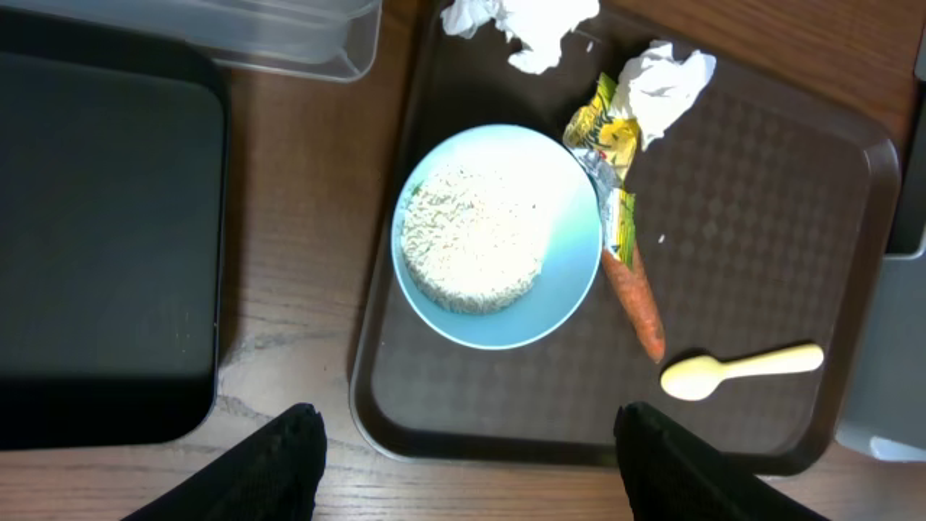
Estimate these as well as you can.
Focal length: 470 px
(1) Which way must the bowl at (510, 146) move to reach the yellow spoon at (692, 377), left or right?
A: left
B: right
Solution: B
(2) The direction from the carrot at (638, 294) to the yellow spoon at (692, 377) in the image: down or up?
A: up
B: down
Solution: B
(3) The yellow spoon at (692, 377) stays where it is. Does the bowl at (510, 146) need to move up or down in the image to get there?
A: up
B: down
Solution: B
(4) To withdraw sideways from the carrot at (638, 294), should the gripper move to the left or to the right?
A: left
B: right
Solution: A
